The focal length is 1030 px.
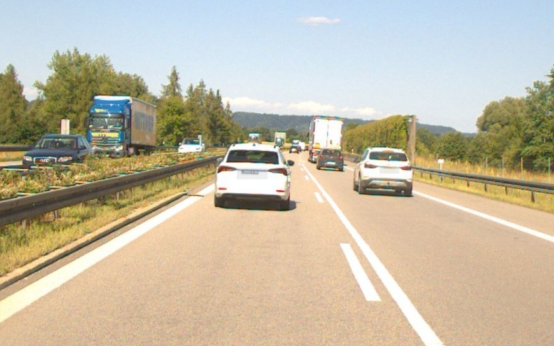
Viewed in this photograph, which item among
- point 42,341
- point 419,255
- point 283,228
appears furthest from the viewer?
point 283,228

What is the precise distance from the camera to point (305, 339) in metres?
7.99

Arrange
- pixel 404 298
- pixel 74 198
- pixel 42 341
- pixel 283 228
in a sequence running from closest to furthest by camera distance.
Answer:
1. pixel 42 341
2. pixel 404 298
3. pixel 74 198
4. pixel 283 228

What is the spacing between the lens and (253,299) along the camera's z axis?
32.8ft

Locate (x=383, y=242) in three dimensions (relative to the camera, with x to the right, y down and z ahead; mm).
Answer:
(1676, 1046, 16213)

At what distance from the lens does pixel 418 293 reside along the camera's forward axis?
1058cm

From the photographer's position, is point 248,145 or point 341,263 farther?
point 248,145

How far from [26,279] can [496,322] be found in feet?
16.6

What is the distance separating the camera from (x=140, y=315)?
913 centimetres

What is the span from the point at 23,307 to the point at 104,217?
8.57 m

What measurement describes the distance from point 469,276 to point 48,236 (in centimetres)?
554

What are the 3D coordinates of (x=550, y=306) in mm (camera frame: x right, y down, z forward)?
(2658, 1235, 9989)

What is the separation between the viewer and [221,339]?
799cm

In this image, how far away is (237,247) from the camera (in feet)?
48.7

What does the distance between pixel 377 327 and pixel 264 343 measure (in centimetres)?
120

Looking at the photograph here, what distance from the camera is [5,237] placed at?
43.1 feet

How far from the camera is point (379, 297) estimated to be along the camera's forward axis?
10349 mm

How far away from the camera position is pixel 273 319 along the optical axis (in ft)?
29.4

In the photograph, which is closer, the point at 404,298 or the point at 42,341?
the point at 42,341

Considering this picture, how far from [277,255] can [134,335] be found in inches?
234

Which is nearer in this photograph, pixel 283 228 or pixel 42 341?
pixel 42 341

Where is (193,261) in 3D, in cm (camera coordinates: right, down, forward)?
(-106, 107, 1317)

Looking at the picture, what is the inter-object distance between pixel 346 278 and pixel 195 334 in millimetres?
3832
